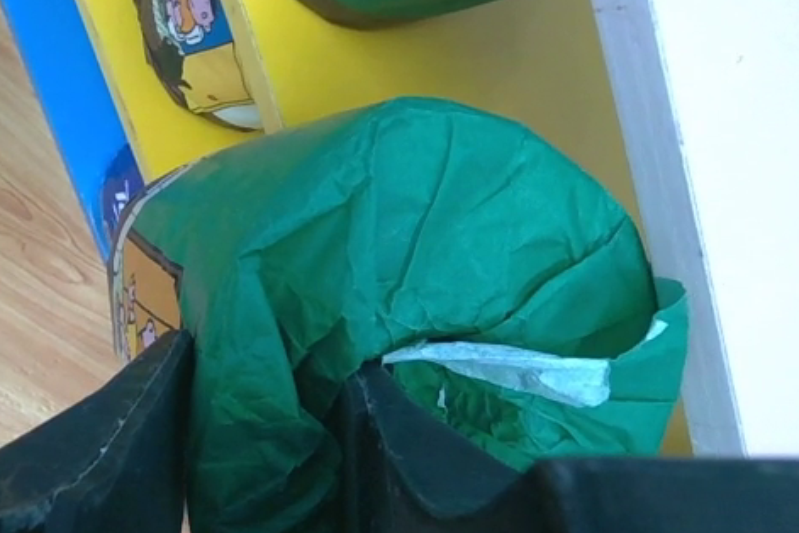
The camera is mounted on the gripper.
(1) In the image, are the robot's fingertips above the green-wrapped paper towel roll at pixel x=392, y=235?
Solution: no
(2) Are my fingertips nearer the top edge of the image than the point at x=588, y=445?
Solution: yes
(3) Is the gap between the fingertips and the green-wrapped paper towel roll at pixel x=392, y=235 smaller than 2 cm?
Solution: no
